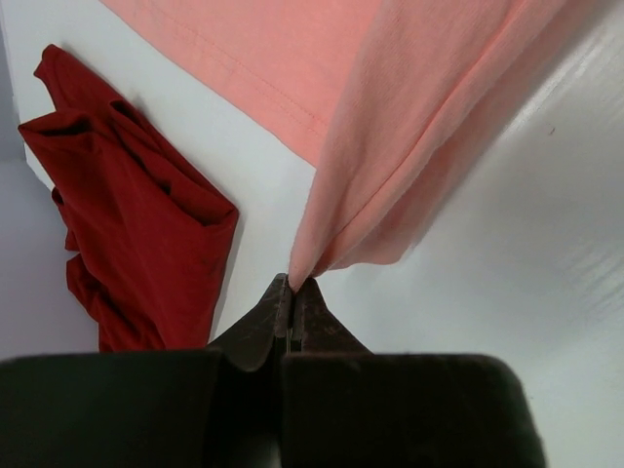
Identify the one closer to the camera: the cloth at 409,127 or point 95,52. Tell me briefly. It's the cloth at 409,127.
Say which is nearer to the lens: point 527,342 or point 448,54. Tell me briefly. Point 448,54 is the nearer one.
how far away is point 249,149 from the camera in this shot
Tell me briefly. 9.2 inches or so.
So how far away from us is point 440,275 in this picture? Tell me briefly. 7.4 inches or so.
